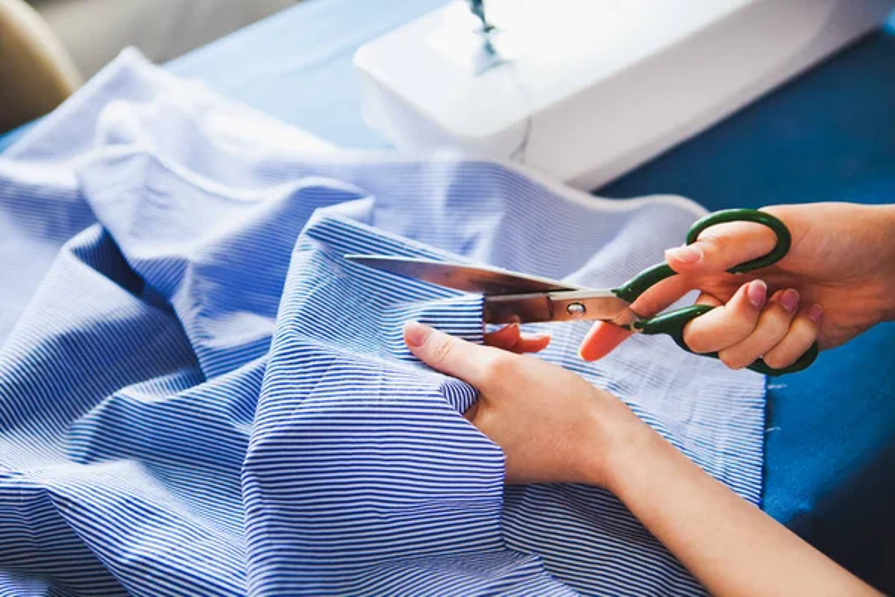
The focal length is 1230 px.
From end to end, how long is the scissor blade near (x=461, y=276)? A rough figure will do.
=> 4 inches
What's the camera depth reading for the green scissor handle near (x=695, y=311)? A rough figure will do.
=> 21 inches
